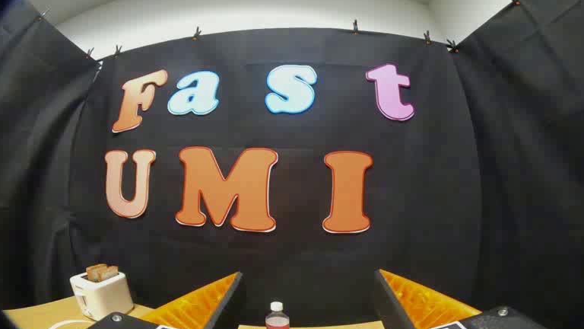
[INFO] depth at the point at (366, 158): 79 cm
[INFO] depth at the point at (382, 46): 94 cm
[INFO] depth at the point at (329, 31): 96 cm
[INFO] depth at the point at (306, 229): 74 cm
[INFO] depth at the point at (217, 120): 85 cm
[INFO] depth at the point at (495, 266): 60 cm
